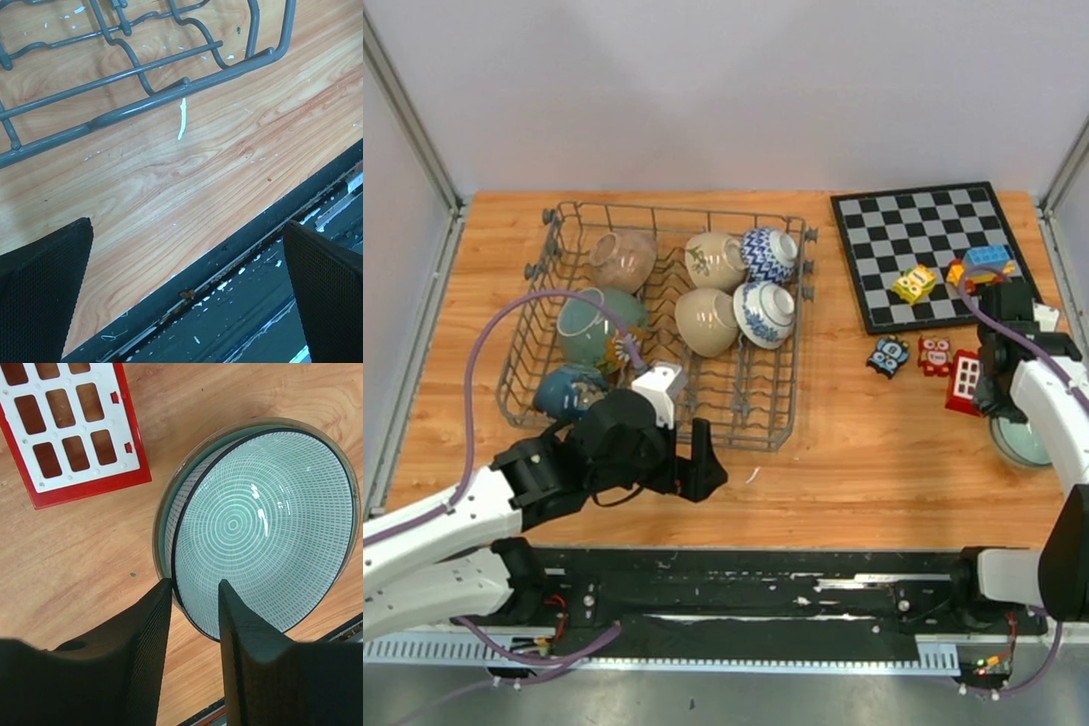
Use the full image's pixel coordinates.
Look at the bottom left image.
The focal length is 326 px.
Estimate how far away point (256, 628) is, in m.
0.09
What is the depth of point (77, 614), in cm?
23.1
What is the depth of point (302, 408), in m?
0.22
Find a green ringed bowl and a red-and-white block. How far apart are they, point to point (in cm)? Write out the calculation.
Green ringed bowl: pixel (268, 522), depth: about 17.3 cm
Red-and-white block: pixel (71, 431), depth: about 16.0 cm
Difference across the image: about 10.9 cm
Depth difference = 17.3 - 16.0 = 1.3 cm
Distance = sqrt(difference across the image^2 + depth difference^2) = sqrt(10.9^2 + 1.3^2) = 11.0 cm
